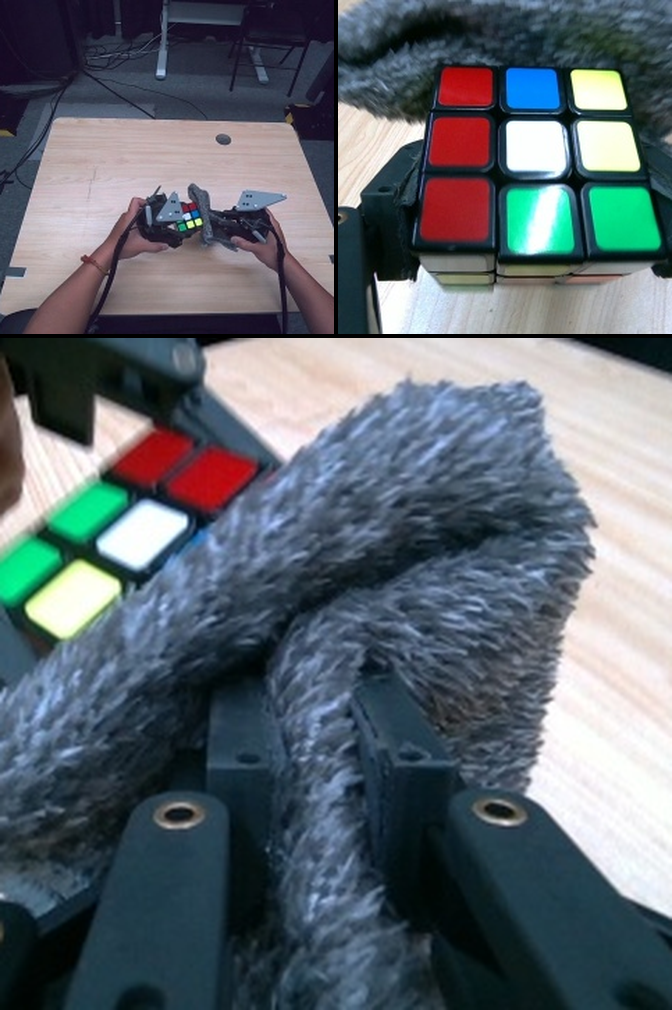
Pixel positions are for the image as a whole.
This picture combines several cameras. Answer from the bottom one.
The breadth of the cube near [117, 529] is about 1.5 cm.
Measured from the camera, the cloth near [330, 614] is 9.0 cm away.
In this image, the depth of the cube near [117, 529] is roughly 12.3 cm.
